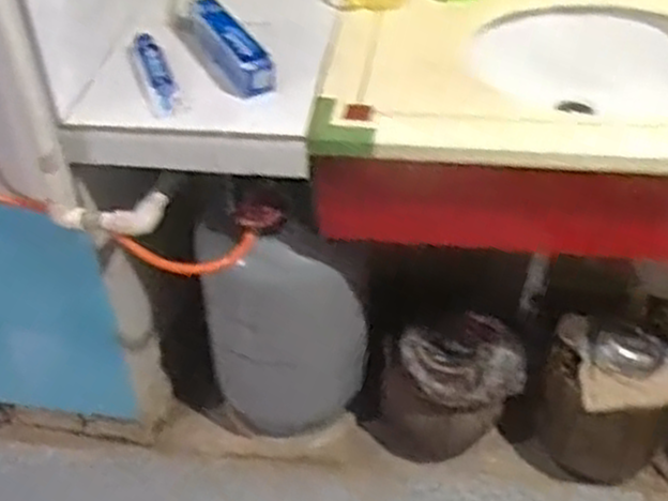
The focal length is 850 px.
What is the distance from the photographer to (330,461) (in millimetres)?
1686

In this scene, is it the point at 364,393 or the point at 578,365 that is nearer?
the point at 578,365

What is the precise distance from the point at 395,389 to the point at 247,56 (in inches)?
30.25

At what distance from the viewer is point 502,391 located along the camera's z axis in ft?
5.30

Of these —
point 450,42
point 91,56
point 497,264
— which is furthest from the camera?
point 497,264

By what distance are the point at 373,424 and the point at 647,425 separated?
1.727 ft

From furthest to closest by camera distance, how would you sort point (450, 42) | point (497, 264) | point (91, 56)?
1. point (497, 264)
2. point (450, 42)
3. point (91, 56)

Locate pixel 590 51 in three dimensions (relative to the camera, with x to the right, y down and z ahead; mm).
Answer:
(419, -325, 1419)

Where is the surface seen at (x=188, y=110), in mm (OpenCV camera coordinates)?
(-210, -202, 1223)

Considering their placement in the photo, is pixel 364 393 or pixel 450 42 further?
pixel 364 393

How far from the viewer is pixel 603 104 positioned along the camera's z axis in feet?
4.83

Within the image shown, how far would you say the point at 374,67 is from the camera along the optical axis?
130.6cm

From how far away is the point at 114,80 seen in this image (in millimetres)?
1360

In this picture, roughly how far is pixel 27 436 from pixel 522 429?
104.2 centimetres

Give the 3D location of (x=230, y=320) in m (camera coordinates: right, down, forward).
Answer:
(-0.191, 0.129, 1.556)

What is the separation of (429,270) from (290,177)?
15.95 inches

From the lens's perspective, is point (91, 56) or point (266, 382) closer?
point (91, 56)

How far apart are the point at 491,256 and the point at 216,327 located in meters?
0.53

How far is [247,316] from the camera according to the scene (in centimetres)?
155.4

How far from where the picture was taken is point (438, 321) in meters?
1.63

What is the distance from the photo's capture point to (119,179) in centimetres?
128.0

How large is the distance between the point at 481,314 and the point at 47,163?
33.79 inches

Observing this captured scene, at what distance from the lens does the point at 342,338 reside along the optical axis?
1625 millimetres
